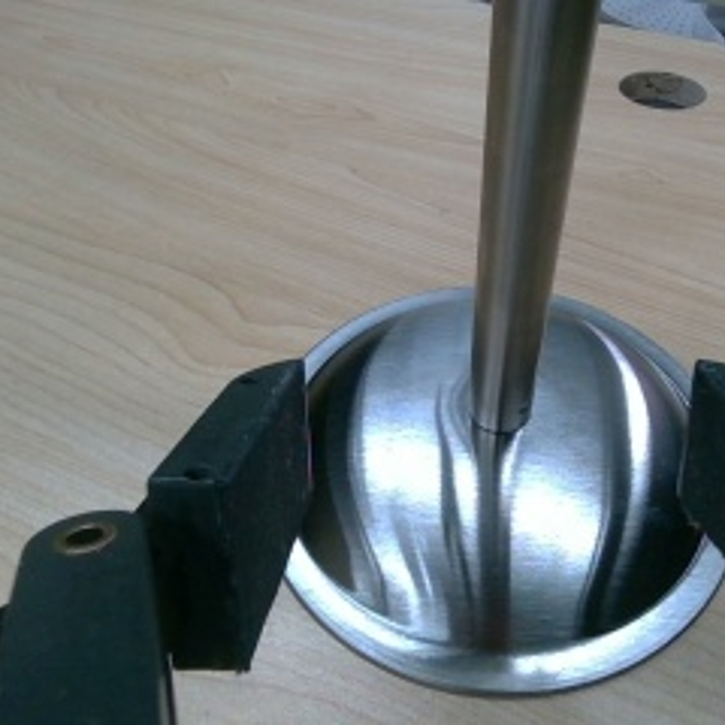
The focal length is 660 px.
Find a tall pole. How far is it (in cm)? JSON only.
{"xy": [545, 37], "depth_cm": 11.1}
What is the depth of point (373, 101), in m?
0.37
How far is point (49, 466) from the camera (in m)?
0.20
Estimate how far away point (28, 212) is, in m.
0.29
